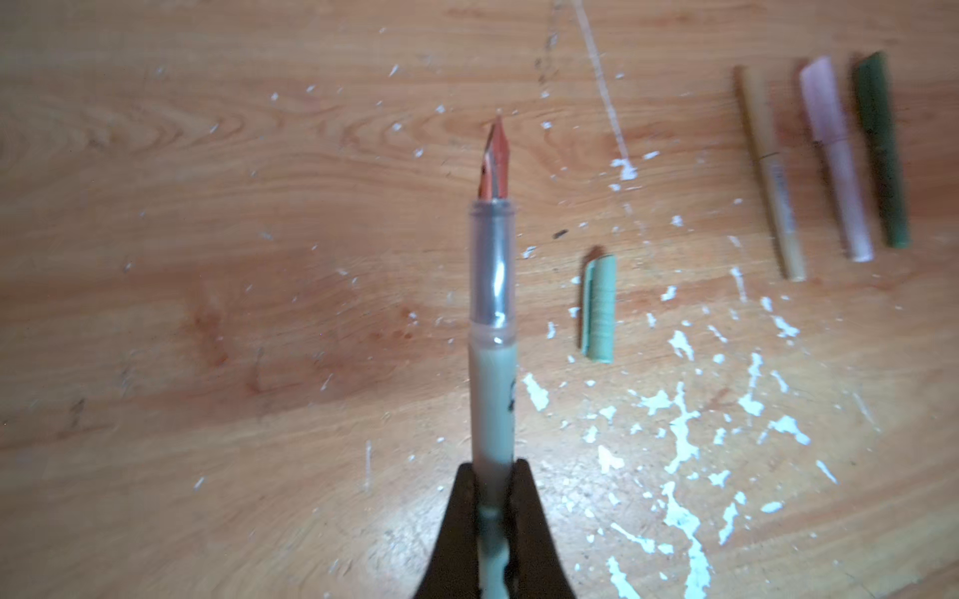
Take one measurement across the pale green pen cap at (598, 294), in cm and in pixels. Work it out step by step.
Actual size ≈ 5.5 cm
Opposite edges: (597, 361), (600, 257)
Apparent size = √((600 − 597)² + (361 − 257)²) = 104 px
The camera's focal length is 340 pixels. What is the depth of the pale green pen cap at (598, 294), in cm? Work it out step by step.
Depth = focal length × actual size ÷ apparent size = 340 × 5.5 ÷ 104 = 18.0 cm
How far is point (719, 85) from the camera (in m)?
0.234
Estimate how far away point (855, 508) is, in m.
0.219
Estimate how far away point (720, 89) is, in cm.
23.4
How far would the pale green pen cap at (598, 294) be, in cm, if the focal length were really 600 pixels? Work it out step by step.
Depth = focal length × actual size ÷ apparent size = 600 × 5.5 ÷ 104 = 31.7 cm
